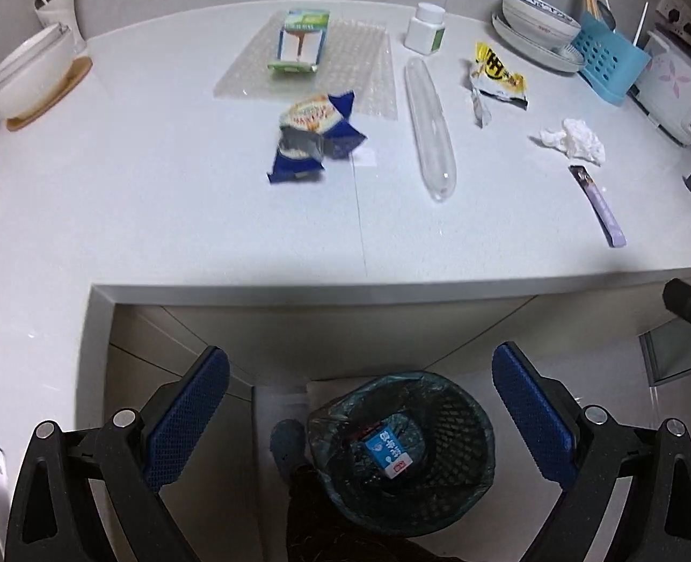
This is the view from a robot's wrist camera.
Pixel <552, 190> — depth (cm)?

Pixel <552, 190> sits about 26.2 centimetres away.

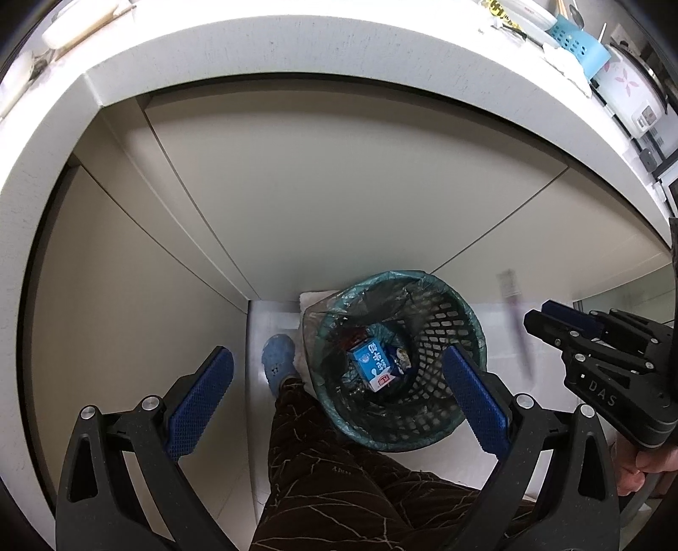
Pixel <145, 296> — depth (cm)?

Pixel <145, 296> sits about 22.8 centimetres away.

